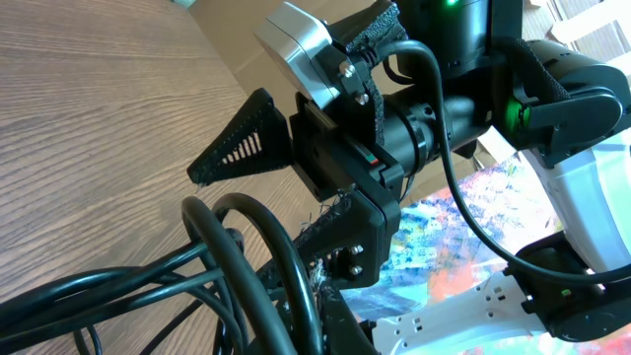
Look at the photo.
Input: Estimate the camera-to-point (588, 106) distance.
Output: 7.8 inches.
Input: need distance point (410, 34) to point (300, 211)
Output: 26.1 inches.
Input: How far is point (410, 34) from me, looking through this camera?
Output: 7.7 inches.
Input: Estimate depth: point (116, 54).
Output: 21.2 inches.
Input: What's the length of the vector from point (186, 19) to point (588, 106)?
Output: 35.1 inches.
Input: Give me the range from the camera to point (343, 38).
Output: 5.5 inches.
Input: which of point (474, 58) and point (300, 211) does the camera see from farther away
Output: Point (300, 211).
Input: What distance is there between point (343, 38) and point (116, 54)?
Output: 21.7 inches.
